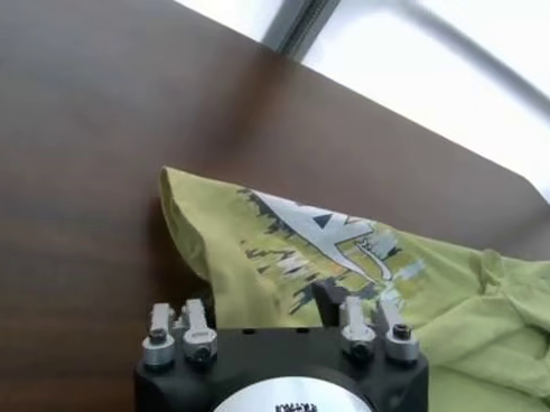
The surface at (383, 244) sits 343 millimetres from the camera.
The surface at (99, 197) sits 234 millimetres from the camera.
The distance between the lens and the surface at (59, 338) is 177 millimetres.
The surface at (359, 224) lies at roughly 338 millimetres from the camera.
